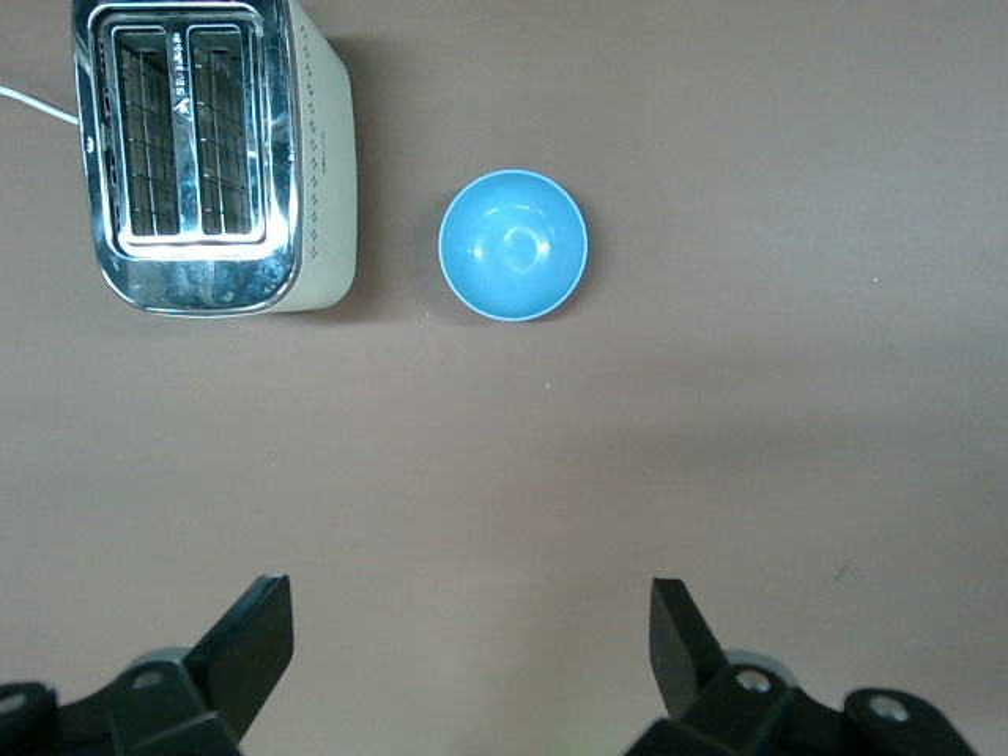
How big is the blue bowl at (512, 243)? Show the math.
Actual size ≈ 13.7 cm
Edge pixels: (513, 170), (513, 320)
Apparent size = 320 - 170 = 150 px
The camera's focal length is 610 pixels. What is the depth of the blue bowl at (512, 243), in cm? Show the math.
Distance = focal length * actual size / apparent size = 610 * 13.7 / 150 = 55.7 cm
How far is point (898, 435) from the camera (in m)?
0.63
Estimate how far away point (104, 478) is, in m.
0.65
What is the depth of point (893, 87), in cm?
57.7
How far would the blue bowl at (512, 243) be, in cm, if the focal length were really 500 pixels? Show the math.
Distance = focal length * actual size / apparent size = 500 * 13.7 / 150 = 45.7 cm
